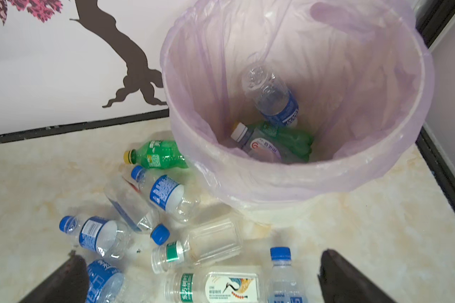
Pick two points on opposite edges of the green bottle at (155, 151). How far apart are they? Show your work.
Real size ≈ 5.4 cm
Edges: (155, 140), (155, 167)
Size in the image = 167 − 140 = 27 px
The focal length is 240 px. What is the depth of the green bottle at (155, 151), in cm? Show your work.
Distance = focal length × real size ÷ size in the image = 240 × 5.4 ÷ 27 = 48.0 cm
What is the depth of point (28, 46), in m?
0.492
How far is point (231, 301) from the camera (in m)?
0.351
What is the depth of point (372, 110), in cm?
28.7
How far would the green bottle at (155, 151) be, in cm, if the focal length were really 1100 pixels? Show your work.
Distance = focal length × real size ÷ size in the image = 1100 × 5.4 ÷ 27 = 220.0 cm
